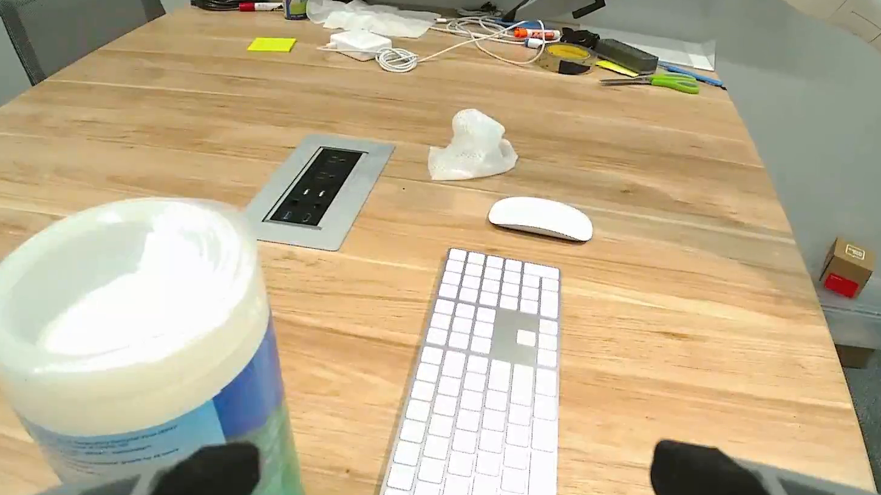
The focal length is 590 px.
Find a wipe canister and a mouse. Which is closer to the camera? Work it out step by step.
Wipe canister: pixel (122, 326), depth ≈ 19.4 cm
Mouse: pixel (522, 213), depth ≈ 64.0 cm
Depths: 19.4 < 64.0
Answer: wipe canister
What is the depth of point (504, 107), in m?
0.898
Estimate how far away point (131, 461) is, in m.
0.198
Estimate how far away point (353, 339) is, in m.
0.491
